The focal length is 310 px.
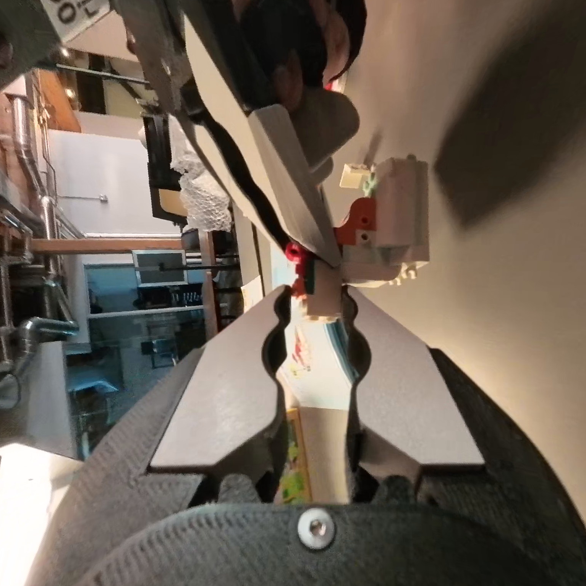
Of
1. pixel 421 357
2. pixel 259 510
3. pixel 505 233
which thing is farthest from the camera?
pixel 505 233

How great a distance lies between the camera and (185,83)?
16.0cm

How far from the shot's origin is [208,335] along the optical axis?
274.1cm

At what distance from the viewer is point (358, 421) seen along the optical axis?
2.73 inches

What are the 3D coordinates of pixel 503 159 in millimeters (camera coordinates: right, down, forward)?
(91, -56, 130)

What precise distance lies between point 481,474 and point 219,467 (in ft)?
0.175

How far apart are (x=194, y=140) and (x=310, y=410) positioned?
0.303 m

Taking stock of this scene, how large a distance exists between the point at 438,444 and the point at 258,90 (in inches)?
5.07

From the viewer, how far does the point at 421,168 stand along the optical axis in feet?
0.447

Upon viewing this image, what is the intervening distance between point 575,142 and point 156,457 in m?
0.161

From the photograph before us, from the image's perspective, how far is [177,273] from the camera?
2186mm

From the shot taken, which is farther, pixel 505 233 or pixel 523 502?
pixel 505 233

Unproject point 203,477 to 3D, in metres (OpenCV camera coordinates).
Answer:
(-0.018, 0.037, 0.060)

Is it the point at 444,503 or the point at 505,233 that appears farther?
the point at 505,233

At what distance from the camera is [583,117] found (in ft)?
0.338

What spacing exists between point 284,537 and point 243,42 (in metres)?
0.145

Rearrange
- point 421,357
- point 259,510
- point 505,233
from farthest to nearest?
point 505,233, point 421,357, point 259,510

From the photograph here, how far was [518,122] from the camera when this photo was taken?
12.4 cm

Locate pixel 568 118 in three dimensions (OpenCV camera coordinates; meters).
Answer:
(0.099, -0.062, 0.107)

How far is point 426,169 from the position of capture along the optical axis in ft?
0.450

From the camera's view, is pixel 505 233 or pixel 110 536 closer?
pixel 110 536

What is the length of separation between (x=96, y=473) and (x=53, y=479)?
0.774 m

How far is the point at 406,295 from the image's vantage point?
0.191 m
